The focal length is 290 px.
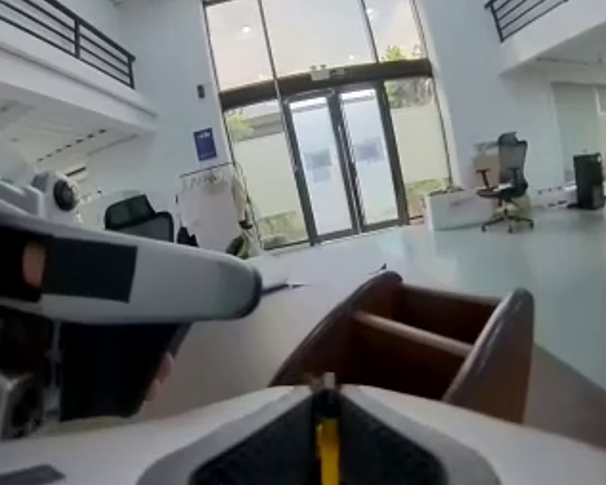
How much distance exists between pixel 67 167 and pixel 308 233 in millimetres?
4250

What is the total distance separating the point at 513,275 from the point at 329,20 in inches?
177.32

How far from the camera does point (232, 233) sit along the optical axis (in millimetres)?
4127

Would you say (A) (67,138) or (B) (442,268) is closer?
(B) (442,268)

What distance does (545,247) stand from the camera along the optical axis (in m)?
2.351

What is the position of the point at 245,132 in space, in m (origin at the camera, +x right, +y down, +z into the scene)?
(-0.902, -1.693, 4.288)

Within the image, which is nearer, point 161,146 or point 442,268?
point 442,268

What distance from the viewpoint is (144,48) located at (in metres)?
3.757

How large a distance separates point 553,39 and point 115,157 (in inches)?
261.87

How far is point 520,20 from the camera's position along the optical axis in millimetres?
3121

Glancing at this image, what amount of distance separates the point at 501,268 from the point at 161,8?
582.4 centimetres

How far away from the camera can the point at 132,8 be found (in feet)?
11.763

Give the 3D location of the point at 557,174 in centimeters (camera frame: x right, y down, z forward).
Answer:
(470.2, -127.4, 413.1)

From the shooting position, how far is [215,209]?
4.078m

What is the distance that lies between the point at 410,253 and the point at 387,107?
2.550 meters

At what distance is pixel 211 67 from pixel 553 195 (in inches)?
245.43

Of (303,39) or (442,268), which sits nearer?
(442,268)

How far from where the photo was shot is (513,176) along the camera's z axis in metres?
2.931

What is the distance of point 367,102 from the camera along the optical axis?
4.234 metres

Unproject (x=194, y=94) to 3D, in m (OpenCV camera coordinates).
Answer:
(-1.663, -2.206, 3.958)

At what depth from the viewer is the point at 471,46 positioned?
12.314ft
